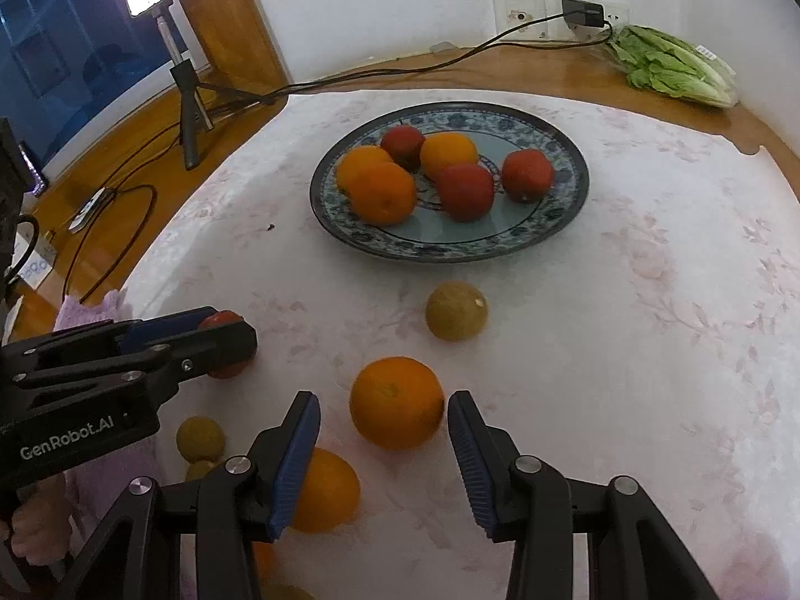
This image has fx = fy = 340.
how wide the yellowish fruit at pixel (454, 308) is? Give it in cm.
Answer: 2.6 centimeters
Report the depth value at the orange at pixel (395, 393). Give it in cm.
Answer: 11.3 centimeters
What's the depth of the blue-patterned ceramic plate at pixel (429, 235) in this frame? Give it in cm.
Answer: 18.2 centimeters
